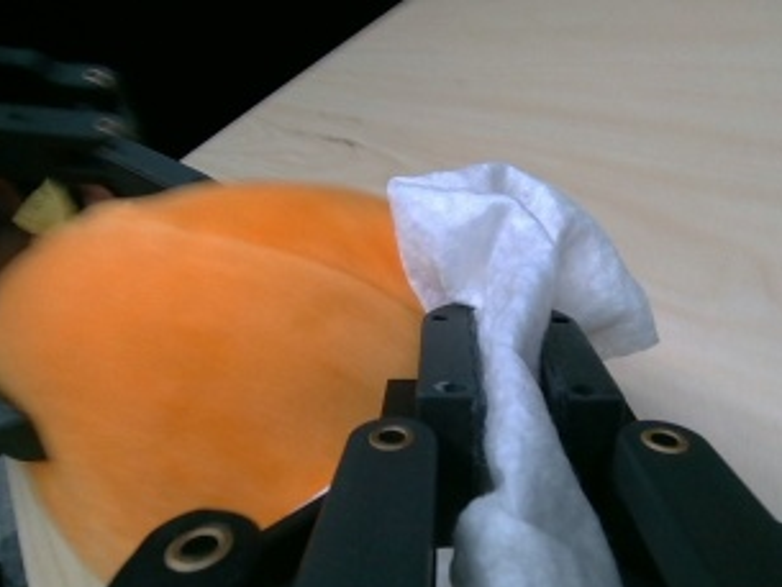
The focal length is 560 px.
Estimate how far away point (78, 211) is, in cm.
16.0
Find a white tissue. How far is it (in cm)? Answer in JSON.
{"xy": [508, 252], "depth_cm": 10.7}
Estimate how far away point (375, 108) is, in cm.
40.6
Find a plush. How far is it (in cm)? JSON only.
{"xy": [198, 329], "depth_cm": 11.8}
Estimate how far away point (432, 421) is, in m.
0.075
